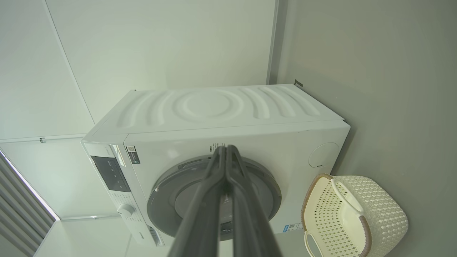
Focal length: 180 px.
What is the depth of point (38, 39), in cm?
82.4
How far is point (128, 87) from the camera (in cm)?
101.1
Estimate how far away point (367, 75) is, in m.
0.499
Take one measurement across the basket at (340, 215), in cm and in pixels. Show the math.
Physical span ≈ 30.0 cm
Endpoints: (301, 215), (405, 215)
Span in the image = 405 - 301 = 104 px
